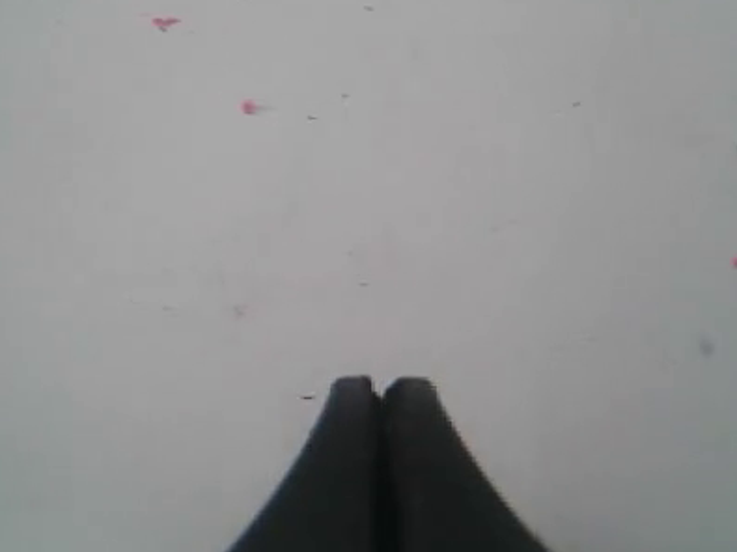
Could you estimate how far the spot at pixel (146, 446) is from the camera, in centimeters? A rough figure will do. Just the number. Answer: 24
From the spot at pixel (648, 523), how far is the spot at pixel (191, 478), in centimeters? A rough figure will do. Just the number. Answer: 11
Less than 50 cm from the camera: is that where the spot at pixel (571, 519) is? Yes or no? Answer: Yes
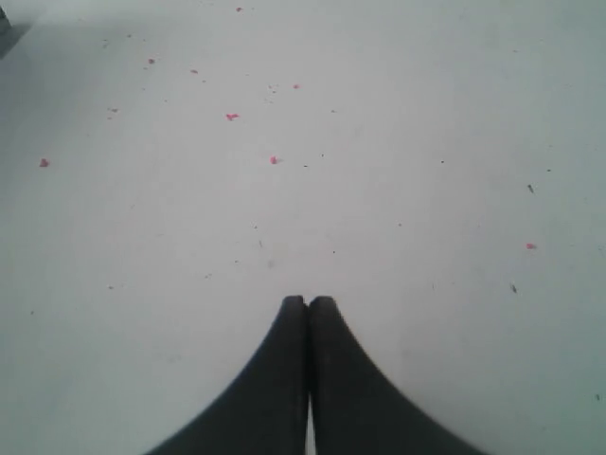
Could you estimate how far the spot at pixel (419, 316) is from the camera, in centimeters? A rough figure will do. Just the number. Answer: 24
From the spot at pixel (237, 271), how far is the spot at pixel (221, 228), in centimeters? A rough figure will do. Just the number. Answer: 3
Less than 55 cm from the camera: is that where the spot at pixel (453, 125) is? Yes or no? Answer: Yes
